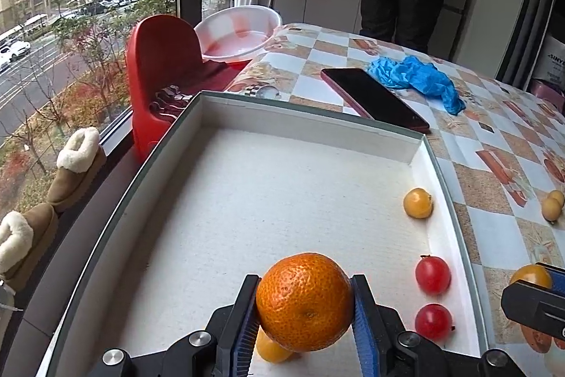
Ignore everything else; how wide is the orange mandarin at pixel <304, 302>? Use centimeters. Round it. 3
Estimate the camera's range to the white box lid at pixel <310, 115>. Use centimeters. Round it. 25
